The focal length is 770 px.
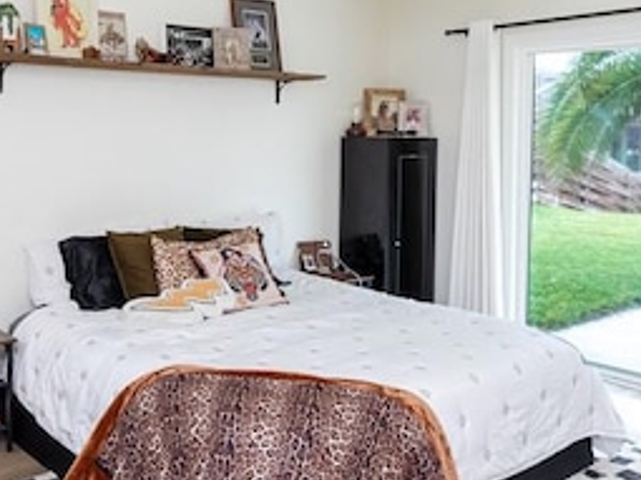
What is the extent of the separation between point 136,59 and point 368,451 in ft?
8.65

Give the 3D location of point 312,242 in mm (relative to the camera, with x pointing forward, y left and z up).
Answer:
(5222, 76, -11)

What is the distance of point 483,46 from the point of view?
16.5ft

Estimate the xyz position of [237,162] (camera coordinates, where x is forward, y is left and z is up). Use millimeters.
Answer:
(4807, 542, 496)

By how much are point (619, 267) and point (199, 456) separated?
11.2ft

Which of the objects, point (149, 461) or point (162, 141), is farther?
point (162, 141)

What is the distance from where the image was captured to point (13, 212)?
3758 mm

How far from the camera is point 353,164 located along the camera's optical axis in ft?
17.4

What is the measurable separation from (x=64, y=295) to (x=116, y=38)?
1.42m

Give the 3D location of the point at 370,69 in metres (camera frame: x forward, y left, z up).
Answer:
(5.64, -0.34, 1.25)

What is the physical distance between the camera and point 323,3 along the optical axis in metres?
5.22

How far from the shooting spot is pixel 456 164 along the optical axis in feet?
17.5

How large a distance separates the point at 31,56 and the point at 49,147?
1.76 ft

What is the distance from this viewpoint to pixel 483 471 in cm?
290

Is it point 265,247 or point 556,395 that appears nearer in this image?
point 556,395

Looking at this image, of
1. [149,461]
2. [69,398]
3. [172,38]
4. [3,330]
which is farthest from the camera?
[172,38]

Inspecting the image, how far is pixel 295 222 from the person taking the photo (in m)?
5.21

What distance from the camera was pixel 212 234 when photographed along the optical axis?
13.9 feet

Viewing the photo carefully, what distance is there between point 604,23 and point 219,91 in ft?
7.50

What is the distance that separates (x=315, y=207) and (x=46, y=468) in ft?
8.72

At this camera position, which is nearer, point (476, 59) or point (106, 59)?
point (106, 59)

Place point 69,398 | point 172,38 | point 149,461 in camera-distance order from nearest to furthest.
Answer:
point 149,461 < point 69,398 < point 172,38

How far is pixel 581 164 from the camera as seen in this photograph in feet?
16.6
